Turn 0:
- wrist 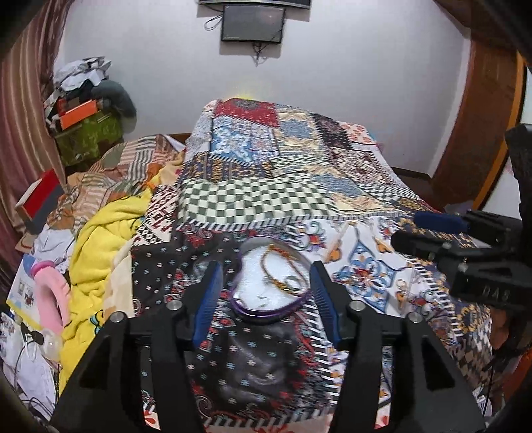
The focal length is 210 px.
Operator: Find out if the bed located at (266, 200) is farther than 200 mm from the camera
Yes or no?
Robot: yes
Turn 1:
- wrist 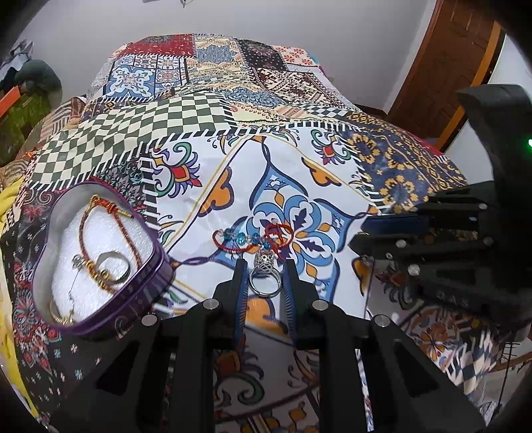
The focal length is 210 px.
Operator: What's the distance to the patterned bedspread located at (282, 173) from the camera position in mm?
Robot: 166 mm
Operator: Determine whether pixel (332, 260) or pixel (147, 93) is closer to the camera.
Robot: pixel (332, 260)
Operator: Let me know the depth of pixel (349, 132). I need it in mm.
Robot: 218 mm
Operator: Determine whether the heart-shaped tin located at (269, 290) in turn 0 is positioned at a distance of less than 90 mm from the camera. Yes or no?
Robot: no
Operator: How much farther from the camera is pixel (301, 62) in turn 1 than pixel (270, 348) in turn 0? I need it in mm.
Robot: 391 mm
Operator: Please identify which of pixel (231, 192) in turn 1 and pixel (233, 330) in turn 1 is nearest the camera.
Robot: pixel (233, 330) in turn 1
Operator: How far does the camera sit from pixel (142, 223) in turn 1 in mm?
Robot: 104 mm
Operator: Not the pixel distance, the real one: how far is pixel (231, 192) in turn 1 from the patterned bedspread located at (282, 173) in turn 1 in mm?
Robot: 46 mm
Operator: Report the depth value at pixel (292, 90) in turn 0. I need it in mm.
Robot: 1295 mm
